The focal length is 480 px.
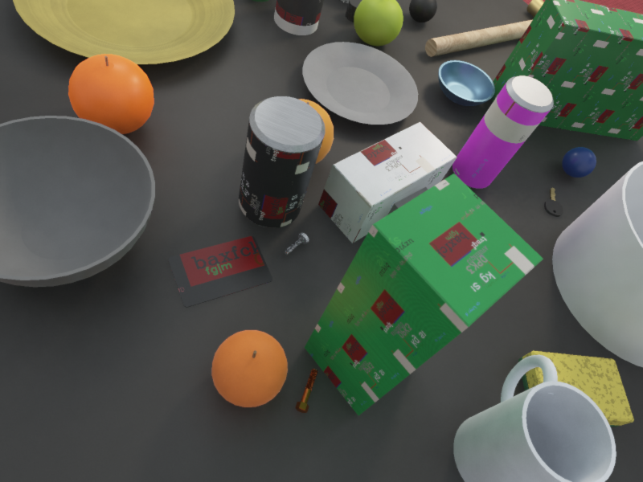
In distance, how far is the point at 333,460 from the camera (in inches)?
15.39

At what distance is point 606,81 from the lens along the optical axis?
2.066 ft

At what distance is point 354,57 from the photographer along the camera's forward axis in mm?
665

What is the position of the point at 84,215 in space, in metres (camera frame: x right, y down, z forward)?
(-0.222, -0.024, 0.453)

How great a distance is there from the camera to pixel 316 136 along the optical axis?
410 mm

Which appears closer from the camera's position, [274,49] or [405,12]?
[274,49]

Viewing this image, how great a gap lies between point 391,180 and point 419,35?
38.2 centimetres

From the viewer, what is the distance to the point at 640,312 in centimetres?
45.8

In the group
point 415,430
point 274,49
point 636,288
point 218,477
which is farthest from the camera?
point 274,49

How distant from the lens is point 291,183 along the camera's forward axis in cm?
43.5

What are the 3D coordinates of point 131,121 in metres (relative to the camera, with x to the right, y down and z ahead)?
(-0.190, -0.120, 0.484)

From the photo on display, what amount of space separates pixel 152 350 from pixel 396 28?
530mm

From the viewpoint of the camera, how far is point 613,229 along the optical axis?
0.47 metres

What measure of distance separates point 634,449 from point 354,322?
32.6cm

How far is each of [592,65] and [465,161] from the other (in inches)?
8.49

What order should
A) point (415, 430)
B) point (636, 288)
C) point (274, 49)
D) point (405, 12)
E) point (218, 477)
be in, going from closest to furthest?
point (218, 477)
point (415, 430)
point (636, 288)
point (274, 49)
point (405, 12)

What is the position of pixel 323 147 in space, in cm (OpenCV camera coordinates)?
(0.2, -9.9, 51.1)

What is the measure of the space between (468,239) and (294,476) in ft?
0.77

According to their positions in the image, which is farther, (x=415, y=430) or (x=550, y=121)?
(x=550, y=121)

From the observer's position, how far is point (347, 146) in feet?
1.92

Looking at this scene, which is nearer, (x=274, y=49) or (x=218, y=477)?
(x=218, y=477)

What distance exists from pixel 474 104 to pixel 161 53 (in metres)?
0.41

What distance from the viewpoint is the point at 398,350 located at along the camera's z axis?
314 mm
